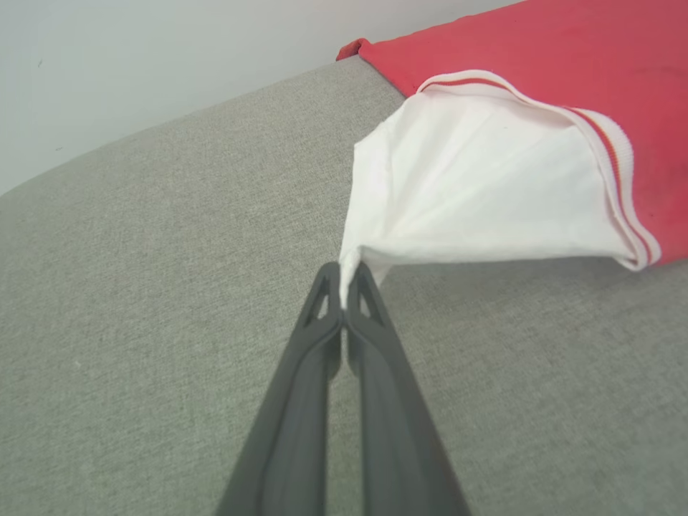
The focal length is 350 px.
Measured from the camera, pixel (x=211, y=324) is 17.6 centimetres away.
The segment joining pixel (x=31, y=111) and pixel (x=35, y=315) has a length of 41.9 centimetres.
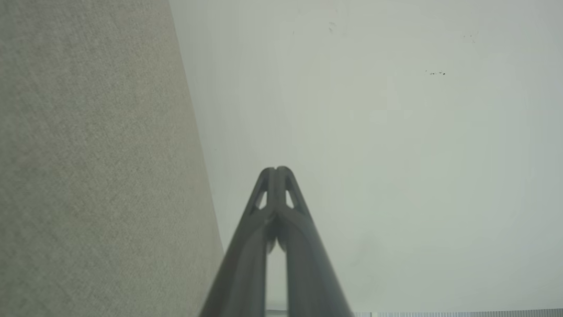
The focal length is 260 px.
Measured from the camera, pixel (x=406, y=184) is 73.9 centimetres away.
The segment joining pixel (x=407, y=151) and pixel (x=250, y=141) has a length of 41.8 centimetres.
